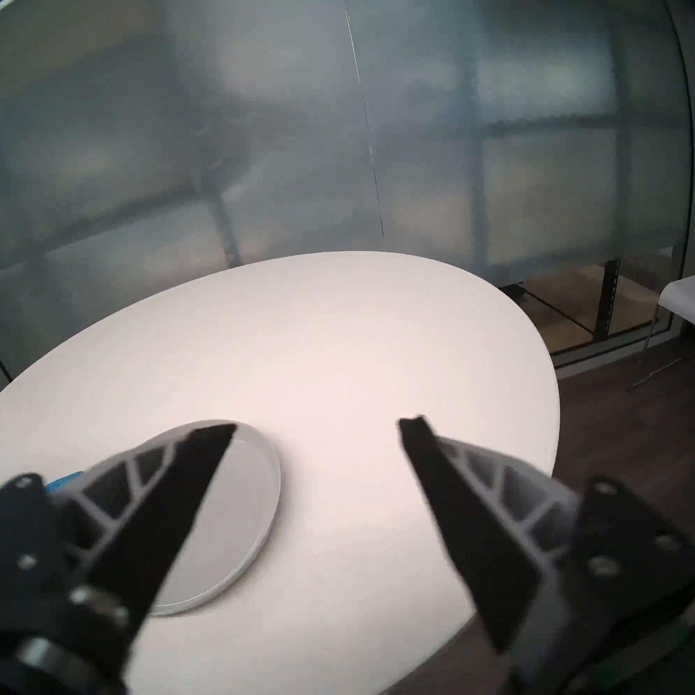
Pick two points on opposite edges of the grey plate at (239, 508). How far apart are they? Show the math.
Physical size ≈ 14.6 cm
Edge pixels: (193, 607), (268, 442)
Apparent size = √((268 - 193)² + (607 - 442)²) = 181 px
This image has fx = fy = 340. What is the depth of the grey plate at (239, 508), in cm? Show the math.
Distance = focal length · physical size / apparent size = 340 · 14.6 / 181 = 27.4 cm
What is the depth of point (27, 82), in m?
0.696
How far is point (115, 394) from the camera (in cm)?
46.8
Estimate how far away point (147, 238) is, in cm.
95.2
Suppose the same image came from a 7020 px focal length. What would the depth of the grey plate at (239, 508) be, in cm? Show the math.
Distance = focal length · physical size / apparent size = 7020 · 14.6 / 181 = 566.3 cm
